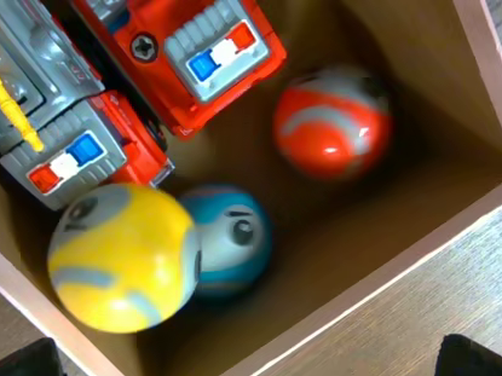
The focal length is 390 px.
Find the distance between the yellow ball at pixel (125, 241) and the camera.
About 0.140 metres.

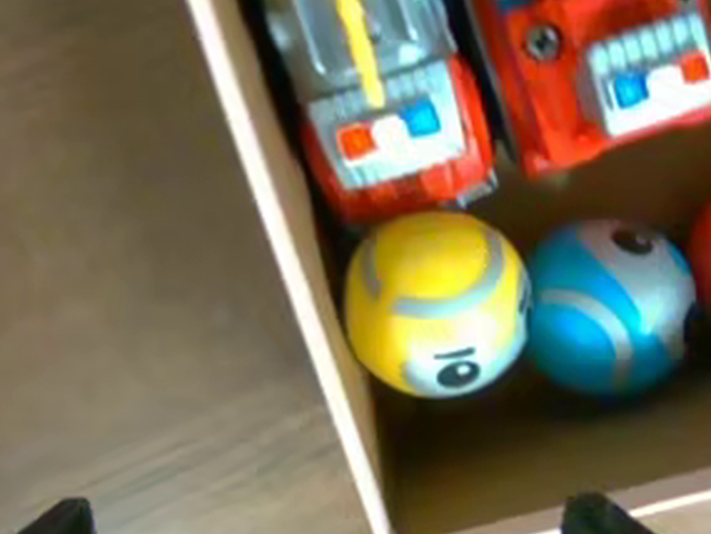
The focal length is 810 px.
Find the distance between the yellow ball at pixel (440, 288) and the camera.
About 0.231 metres.

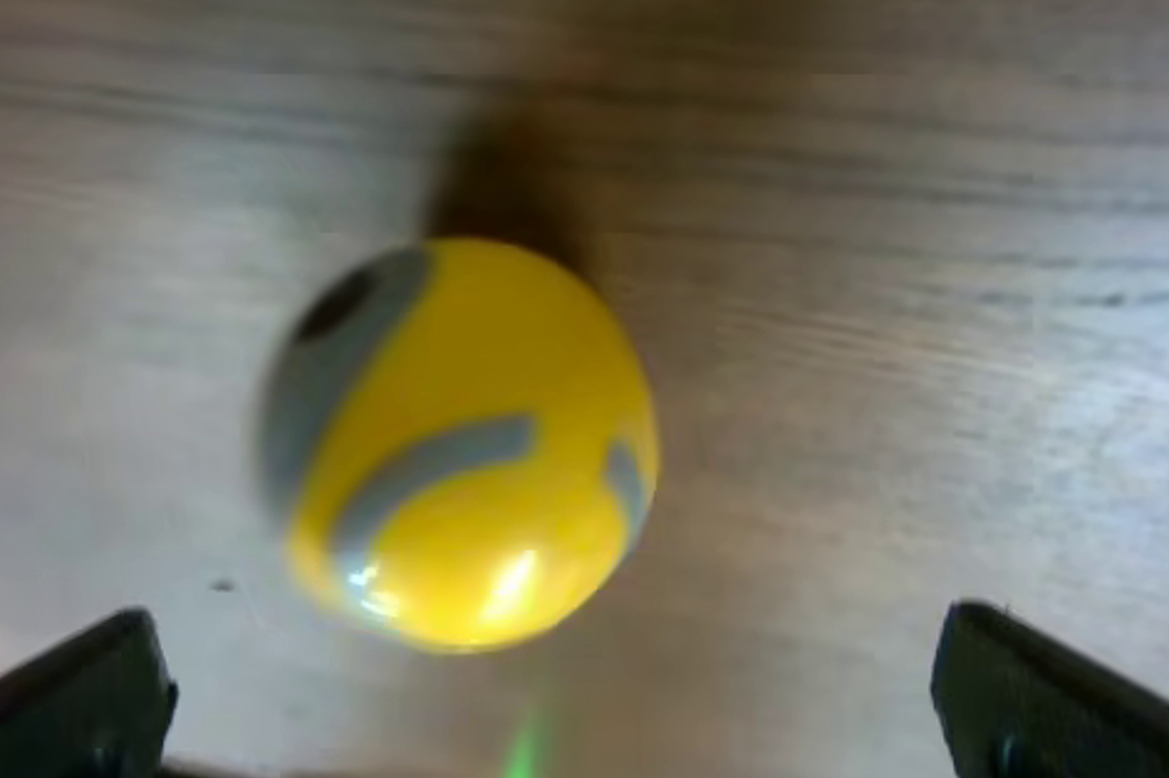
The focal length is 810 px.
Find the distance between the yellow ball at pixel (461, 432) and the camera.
About 0.096 metres.

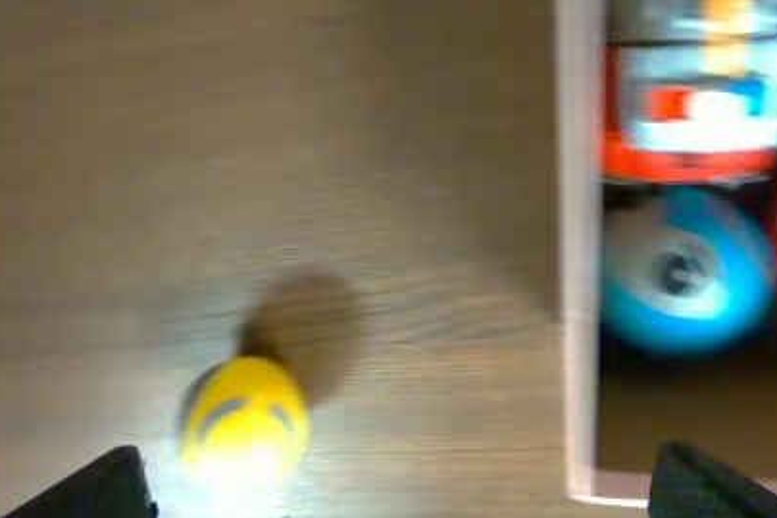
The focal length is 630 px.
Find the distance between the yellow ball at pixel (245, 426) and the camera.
About 0.266 metres.

